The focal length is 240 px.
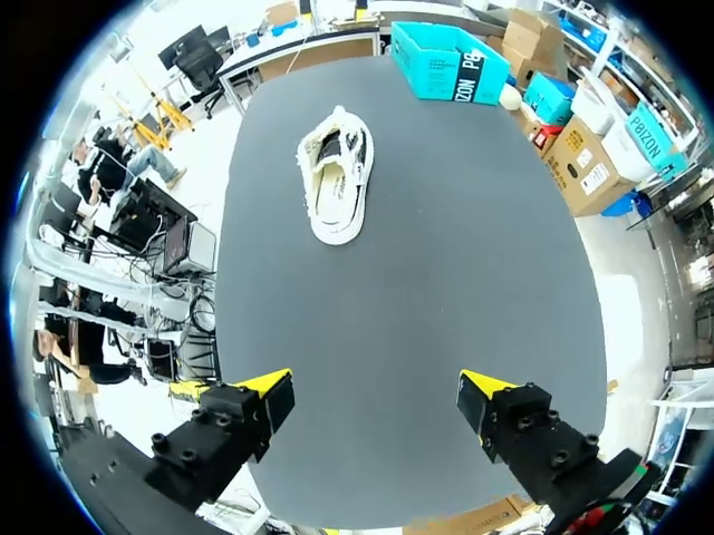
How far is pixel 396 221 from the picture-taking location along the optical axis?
1.138 ft

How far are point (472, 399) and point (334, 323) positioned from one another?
25.4 centimetres

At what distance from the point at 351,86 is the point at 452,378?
688mm

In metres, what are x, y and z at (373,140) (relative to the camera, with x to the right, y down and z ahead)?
(0.002, -0.275, 0.391)

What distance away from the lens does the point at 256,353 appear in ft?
1.016

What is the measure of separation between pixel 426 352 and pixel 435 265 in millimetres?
123

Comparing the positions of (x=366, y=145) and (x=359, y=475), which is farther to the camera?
(x=366, y=145)

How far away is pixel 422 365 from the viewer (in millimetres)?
296

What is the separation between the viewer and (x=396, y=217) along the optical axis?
1.143ft

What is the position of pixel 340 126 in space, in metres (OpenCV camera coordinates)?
(-0.048, -0.241, 0.298)

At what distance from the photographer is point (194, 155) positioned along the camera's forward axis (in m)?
1.557

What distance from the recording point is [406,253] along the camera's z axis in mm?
334

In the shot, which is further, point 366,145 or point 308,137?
point 366,145

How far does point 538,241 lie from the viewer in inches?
12.93

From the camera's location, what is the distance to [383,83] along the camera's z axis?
0.450 metres

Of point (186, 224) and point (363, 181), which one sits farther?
point (186, 224)

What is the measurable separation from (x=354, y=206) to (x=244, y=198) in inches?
9.00
